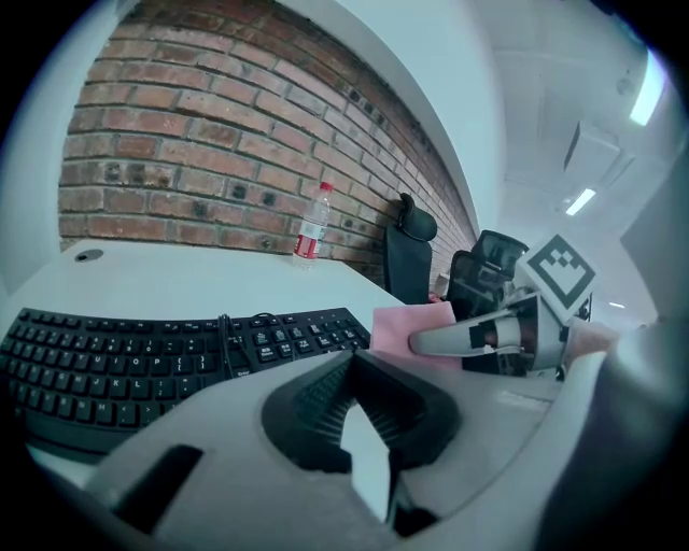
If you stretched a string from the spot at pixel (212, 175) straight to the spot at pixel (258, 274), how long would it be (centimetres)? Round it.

26 centimetres

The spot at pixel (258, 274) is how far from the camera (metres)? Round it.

0.31 metres

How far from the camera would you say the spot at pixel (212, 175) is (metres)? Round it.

0.27 metres

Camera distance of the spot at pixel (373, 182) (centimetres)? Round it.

57 centimetres

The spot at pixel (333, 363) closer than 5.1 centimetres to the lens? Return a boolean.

false

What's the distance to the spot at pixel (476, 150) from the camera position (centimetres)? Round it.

72 centimetres

